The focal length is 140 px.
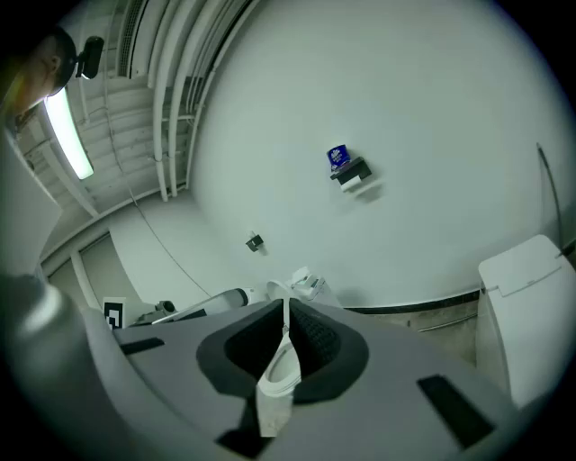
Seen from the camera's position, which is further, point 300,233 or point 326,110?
point 300,233

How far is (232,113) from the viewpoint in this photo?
2.845ft

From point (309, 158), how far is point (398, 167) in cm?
47.1

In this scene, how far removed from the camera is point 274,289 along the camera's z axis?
77.3 cm

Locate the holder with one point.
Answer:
(352,171)

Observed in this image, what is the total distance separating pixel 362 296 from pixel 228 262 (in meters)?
2.06

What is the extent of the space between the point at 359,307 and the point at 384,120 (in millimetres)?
1303

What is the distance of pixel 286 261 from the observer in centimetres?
132.3

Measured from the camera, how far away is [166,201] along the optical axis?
6.047 ft

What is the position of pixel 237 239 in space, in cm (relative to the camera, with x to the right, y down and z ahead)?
(-68.4, 8.9, 177.5)

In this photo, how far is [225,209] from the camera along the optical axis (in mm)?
1608

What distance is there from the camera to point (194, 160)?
1.60m

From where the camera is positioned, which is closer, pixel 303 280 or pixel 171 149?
pixel 303 280

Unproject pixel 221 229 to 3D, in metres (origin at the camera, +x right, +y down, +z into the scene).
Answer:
(-1.003, -0.051, 1.952)

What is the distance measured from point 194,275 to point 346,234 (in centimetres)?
219.2

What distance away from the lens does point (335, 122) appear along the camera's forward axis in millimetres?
550

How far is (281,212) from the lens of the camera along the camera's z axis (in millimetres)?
1064

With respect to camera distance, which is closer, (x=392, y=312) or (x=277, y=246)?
(x=392, y=312)
